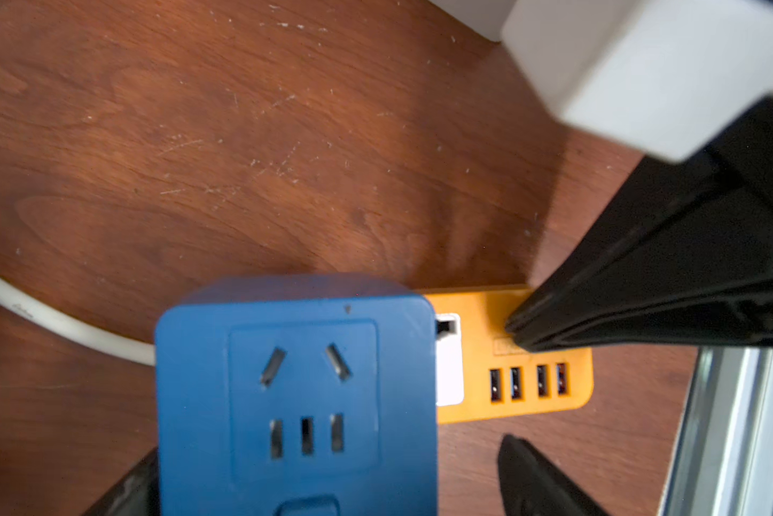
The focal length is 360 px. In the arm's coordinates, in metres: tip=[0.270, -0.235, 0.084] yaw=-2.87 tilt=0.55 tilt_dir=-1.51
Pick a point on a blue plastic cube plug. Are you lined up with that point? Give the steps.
Blue plastic cube plug: at (297, 420)
Going straight down, the gripper lands at: (345, 449)
Offset right in the image ≈ -0.013 m
Offset up in the image ≈ 0.014 m
Image right, in the arm's axes = (cos(yaw), sin(yaw)) = (cos(-2.87), sin(-2.87)) = (-0.963, -0.268)
Image up, in the arm's axes = (-sin(yaw), cos(yaw)) = (0.268, -0.963)
Move = offset right × image right + offset up × image up = -0.013 × (-0.963, -0.268) + 0.014 × (0.268, -0.963) = (0.016, -0.010) m
Goal = tip + move = (0.270, -0.235) + (0.016, -0.010) = (0.286, -0.245) m
Length of the move = √(0.016² + (-0.010)²) = 0.019 m
Lined up (within 0.02 m)? 0.019 < 0.02, so yes
